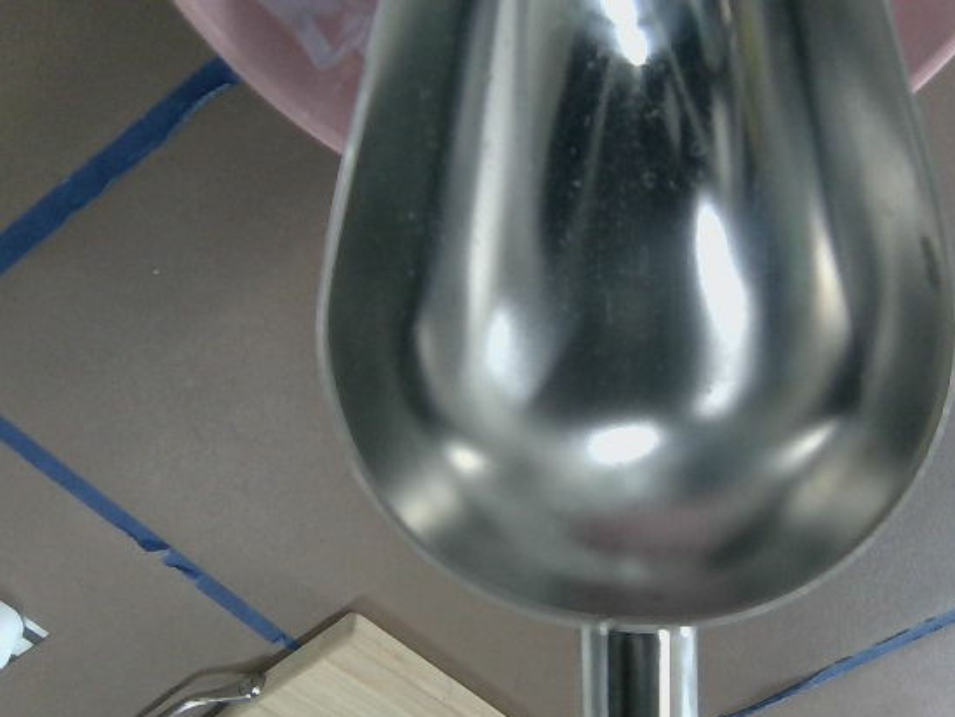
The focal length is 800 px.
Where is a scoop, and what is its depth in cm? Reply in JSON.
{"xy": [639, 305], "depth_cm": 11.5}
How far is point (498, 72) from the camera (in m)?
0.12
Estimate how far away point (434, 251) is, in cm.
11.9
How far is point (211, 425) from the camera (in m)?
0.32
